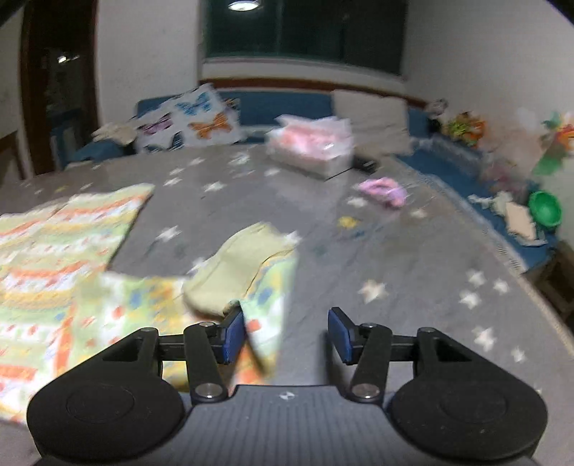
Give me the depth of the bed @ (x=413, y=257). Report lengths in centimeters.
24.8
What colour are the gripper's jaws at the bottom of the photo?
The gripper's jaws are black.
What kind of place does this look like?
It looks like a room in a home, with a window at the back.
Can you tell how far the spot at (x=262, y=356) is from the camera in centimeters?
15.1
The spot at (x=476, y=68): more than 55cm from the lens or not?
yes
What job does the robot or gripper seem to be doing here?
It seems to be handling or tidying cloth.
camera to the spot at (x=274, y=364) distance pls
Report lengths in centimeters.
15.3
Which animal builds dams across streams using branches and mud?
A beaver
